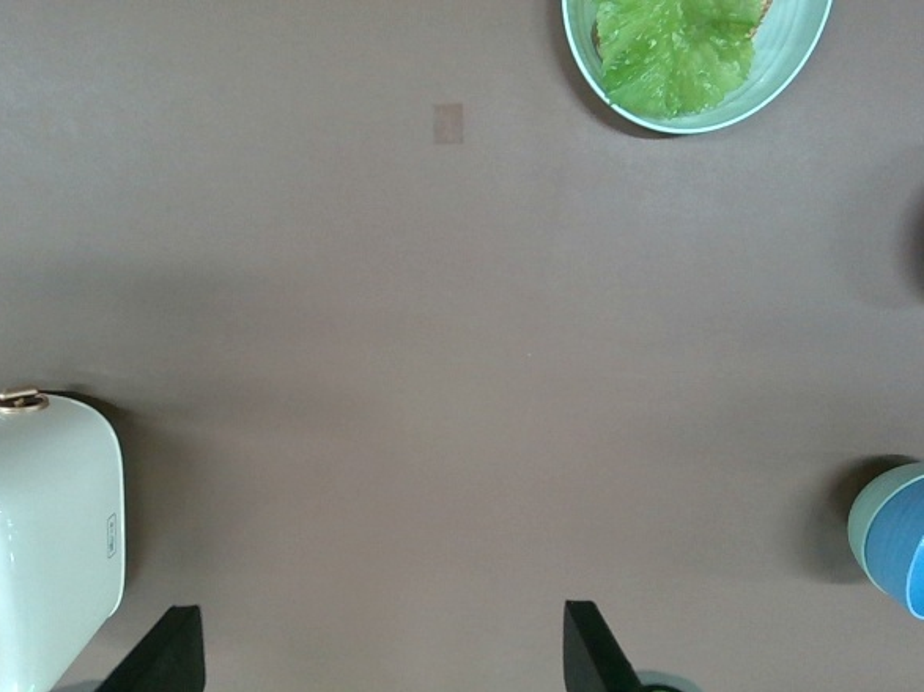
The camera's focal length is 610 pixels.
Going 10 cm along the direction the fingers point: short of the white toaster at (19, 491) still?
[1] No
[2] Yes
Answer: 2
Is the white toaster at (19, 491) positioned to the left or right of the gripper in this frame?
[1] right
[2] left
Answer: 2
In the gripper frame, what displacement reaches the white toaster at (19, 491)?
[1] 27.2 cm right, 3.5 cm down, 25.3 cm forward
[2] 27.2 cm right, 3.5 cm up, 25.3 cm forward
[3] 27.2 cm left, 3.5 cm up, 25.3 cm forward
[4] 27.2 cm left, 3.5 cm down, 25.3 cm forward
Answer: 4
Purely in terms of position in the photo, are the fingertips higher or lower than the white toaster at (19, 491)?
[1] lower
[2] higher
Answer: 1
